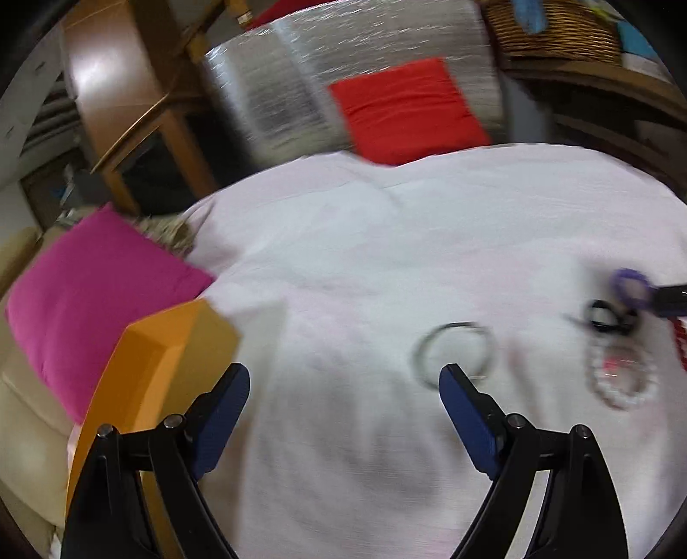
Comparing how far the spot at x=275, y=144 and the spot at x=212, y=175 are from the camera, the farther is the spot at x=275, y=144.
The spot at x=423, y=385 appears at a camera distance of 176 millimeters.
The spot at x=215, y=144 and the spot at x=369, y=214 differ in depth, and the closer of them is the spot at x=369, y=214.
